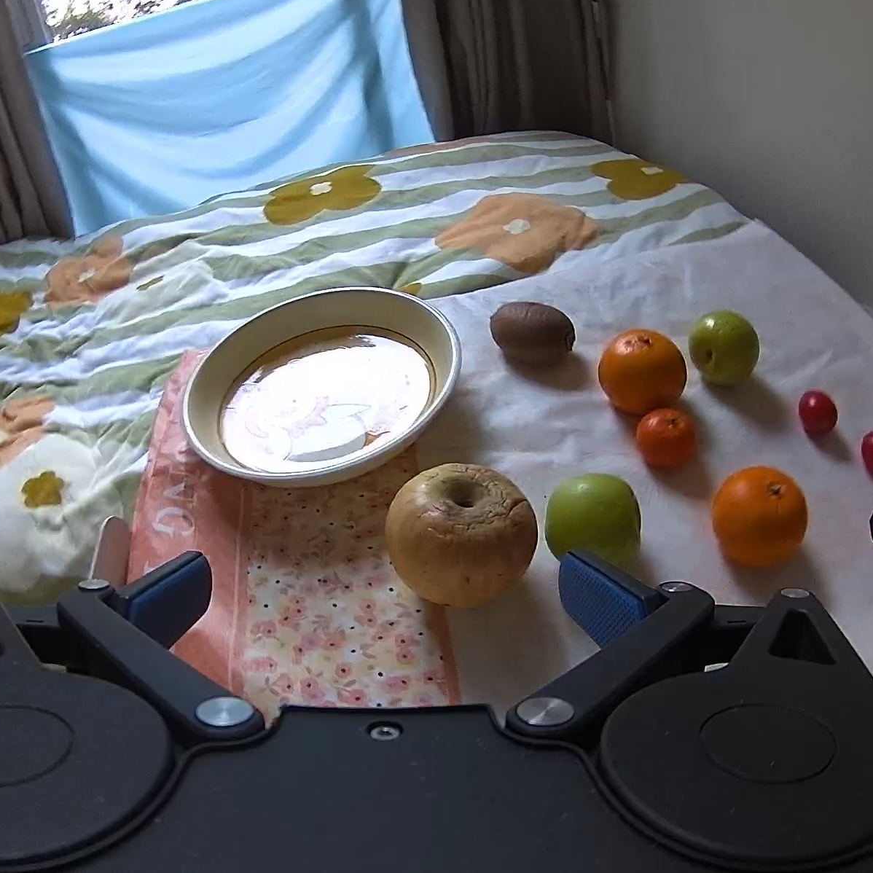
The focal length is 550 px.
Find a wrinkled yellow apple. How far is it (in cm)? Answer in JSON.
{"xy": [460, 535], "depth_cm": 23.1}
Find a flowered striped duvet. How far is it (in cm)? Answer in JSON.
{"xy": [324, 218], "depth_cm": 104.3}
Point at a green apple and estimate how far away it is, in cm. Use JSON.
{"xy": [592, 518], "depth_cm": 24.3}
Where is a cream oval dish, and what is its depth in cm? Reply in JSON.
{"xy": [324, 385], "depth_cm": 40.0}
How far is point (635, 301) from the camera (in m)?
0.417
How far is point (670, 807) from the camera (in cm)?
4.1
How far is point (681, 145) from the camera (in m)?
1.086
